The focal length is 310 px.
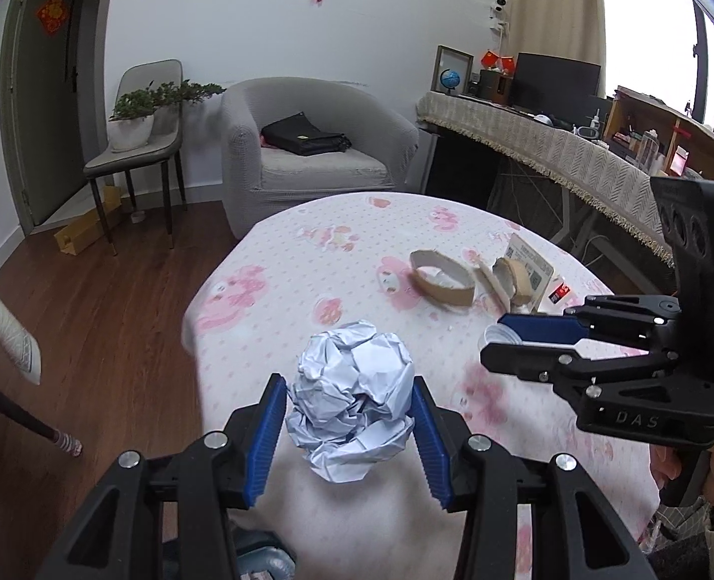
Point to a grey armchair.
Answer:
(314, 148)

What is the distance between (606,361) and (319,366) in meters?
0.13

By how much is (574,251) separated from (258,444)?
4.554ft

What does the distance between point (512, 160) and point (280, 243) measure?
167.1cm

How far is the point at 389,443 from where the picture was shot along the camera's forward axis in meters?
0.10

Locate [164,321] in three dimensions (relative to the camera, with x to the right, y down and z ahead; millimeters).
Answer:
(-607, 94, 833)

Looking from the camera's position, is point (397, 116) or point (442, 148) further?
point (442, 148)

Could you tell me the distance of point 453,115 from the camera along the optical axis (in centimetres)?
129.3

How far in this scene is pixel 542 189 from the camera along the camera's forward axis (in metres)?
1.31

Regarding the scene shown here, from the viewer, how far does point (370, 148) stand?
1.18m

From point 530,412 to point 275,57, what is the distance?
1.65 m

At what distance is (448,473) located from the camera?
0.07 metres

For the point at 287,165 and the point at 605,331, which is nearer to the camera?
the point at 605,331

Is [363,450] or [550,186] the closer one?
[363,450]

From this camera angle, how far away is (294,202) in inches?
40.14

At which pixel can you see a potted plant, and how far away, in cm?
[141,115], 83.5 cm

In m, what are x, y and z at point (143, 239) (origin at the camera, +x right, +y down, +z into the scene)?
(-0.978, -0.244, 1.162)

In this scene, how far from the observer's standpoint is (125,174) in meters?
1.17

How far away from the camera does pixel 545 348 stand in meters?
0.13
